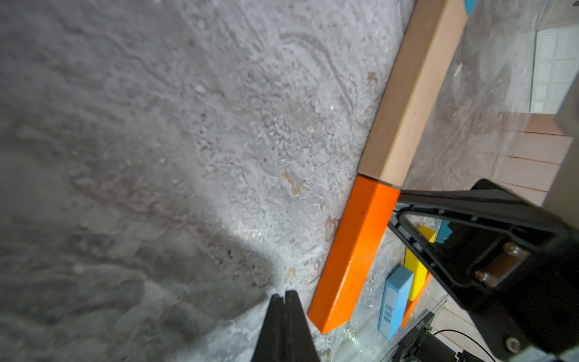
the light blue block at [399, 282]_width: 2.6 cm
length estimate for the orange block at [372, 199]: 8.8 cm
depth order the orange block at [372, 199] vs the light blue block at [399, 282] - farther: the light blue block
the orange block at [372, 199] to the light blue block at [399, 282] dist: 14.1 cm
